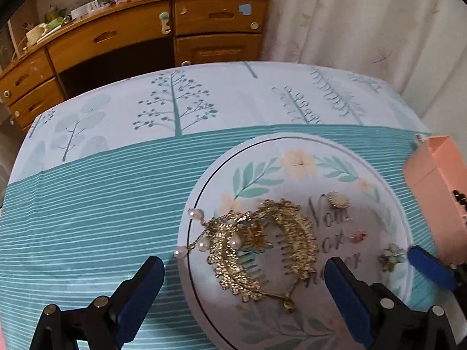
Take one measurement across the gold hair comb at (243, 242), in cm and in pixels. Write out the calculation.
Real size: about 7.9 cm
Opposite edges: (204, 229), (315, 268)
Apparent size = sqrt((315 - 204)^2 + (268 - 229)^2) = 118 px
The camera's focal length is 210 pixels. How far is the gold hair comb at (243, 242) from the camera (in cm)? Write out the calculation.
Distance = focal length * real size / apparent size = 210 * 7.9 / 118 = 14.1 cm
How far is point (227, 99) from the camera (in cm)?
19.9
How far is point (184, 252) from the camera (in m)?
0.127
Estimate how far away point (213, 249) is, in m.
0.128
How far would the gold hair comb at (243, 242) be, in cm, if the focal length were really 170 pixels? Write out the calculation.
Distance = focal length * real size / apparent size = 170 * 7.9 / 118 = 11.4 cm
